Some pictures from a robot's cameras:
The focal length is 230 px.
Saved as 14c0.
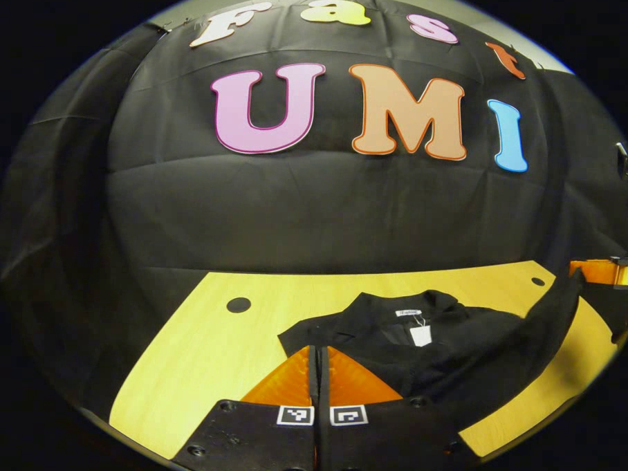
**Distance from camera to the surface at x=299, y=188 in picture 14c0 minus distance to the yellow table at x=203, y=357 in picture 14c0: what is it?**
The surface at x=299, y=188 in picture 14c0 is 24.6 centimetres farther back.

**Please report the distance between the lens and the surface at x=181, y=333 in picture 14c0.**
Roughly 31.7 centimetres.

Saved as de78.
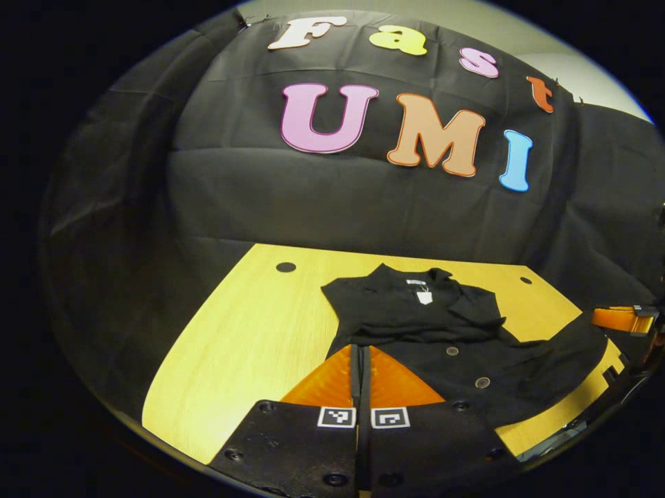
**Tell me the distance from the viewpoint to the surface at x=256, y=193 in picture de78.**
Approximately 68.0 centimetres.

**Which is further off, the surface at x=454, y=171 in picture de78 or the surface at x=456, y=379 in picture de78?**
Looks like the surface at x=454, y=171 in picture de78.

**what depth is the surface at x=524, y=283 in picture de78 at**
I'd say 55.4 centimetres.

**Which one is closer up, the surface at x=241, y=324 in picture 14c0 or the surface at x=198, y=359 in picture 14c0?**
The surface at x=198, y=359 in picture 14c0 is closer.

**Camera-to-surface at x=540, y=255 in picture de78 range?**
About 61.8 centimetres from the camera.

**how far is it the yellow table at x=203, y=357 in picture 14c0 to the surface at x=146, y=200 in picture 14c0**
It's about 53.8 centimetres.

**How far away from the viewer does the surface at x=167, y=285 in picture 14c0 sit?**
Close to 61.3 centimetres.

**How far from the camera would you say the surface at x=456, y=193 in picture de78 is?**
64.4 centimetres.

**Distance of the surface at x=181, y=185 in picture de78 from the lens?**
Roughly 65.5 centimetres from the viewpoint.

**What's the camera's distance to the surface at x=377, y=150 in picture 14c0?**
The camera is 46.9 centimetres from the surface at x=377, y=150 in picture 14c0.

